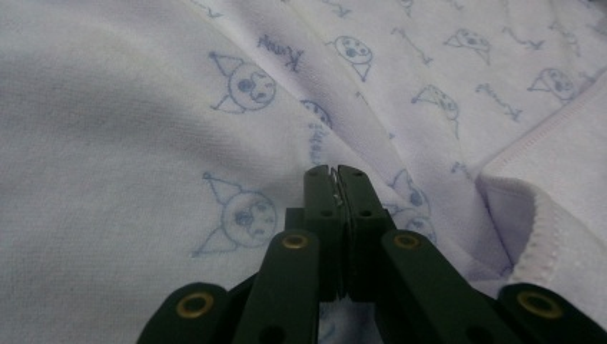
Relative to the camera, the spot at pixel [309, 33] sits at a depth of 15 cm.
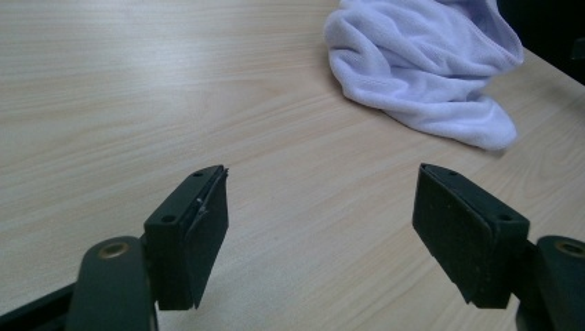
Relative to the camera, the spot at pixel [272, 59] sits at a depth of 27 cm.
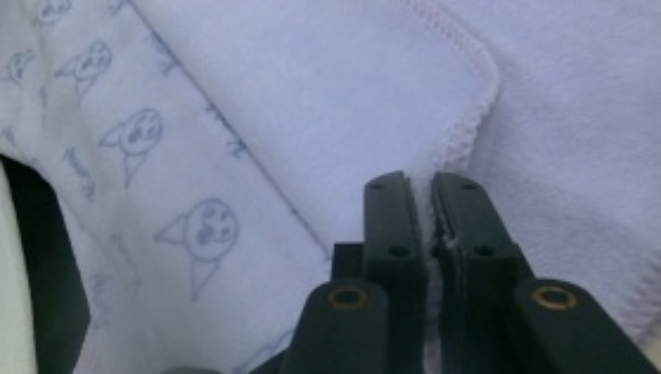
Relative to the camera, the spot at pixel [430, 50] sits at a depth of 14 cm.
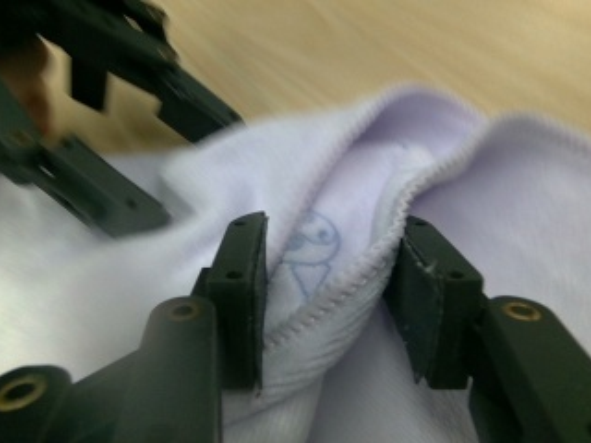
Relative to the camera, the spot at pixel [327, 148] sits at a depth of 12 cm.
